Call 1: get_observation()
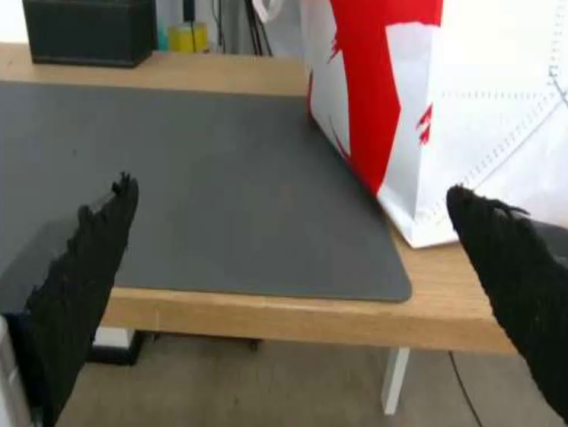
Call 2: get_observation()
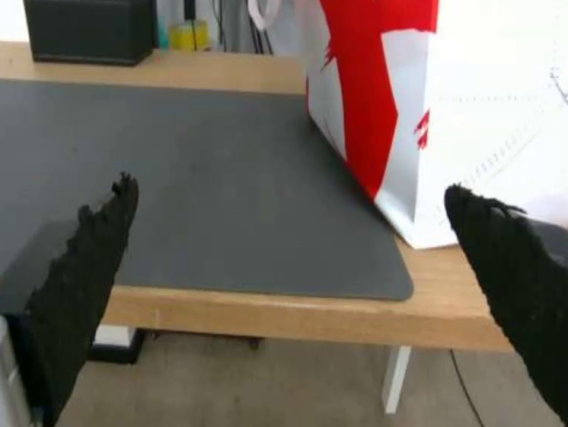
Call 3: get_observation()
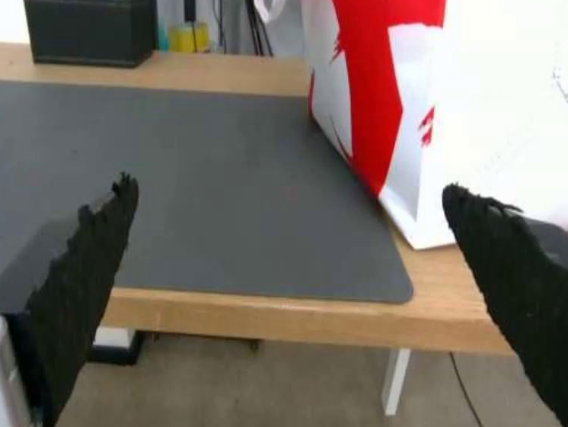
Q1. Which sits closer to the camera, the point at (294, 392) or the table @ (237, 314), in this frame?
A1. table @ (237, 314)

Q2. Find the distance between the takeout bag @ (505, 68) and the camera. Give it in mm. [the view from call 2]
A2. 277

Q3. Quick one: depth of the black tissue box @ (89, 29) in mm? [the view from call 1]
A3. 663

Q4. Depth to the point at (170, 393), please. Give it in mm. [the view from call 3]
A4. 1190

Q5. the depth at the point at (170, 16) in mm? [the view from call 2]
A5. 1348

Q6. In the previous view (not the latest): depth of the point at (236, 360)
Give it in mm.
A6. 1303

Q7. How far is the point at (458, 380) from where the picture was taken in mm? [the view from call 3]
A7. 1336

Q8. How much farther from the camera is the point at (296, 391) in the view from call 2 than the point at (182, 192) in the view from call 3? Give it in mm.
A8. 888

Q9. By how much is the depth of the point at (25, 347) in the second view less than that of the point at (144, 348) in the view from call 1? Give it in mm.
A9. 1240

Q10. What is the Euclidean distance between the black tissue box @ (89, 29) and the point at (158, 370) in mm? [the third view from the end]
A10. 882

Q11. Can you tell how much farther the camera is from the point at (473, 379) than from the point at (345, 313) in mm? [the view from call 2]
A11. 1072

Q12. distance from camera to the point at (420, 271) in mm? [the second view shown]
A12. 297

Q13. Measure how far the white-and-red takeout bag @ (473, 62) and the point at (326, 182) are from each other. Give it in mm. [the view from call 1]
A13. 160

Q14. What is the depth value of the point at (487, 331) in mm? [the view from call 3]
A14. 266

